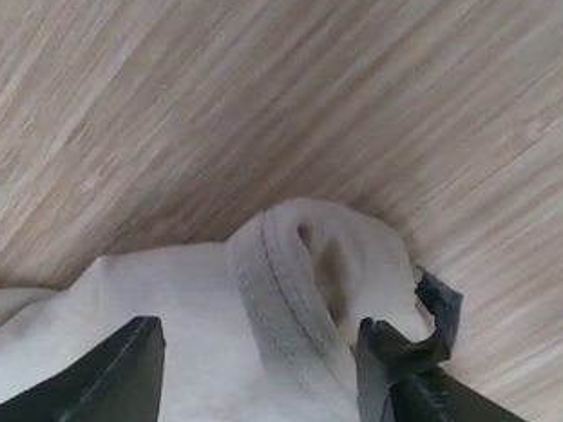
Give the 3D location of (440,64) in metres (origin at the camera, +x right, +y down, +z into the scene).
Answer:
(0.037, -0.034, 0.167)

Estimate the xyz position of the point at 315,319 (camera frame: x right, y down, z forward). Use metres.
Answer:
(0.009, 0.027, 0.177)

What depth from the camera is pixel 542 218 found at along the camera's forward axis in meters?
0.176

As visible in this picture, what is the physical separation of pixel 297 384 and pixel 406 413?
0.100 metres

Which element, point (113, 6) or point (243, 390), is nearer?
point (113, 6)

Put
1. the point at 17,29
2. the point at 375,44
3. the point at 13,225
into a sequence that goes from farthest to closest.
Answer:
the point at 13,225, the point at 17,29, the point at 375,44

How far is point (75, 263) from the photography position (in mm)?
225

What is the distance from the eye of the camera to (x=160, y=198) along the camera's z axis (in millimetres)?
205

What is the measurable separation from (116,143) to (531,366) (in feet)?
0.432

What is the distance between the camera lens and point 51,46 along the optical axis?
194mm

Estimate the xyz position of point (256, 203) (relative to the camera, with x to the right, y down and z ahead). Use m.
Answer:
(-0.007, -0.002, 0.197)

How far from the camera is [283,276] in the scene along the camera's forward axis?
0.175m

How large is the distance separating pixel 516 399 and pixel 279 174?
0.306ft

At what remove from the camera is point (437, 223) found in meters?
0.184

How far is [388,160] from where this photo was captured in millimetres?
181

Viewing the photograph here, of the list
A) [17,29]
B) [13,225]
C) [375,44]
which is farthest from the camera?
[13,225]

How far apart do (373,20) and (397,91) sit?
0.058 ft

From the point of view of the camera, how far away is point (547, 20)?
0.157 m

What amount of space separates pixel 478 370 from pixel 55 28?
0.493 feet

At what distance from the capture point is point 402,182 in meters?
0.182

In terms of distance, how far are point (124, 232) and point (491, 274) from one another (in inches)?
4.21

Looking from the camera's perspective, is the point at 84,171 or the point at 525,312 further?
the point at 84,171
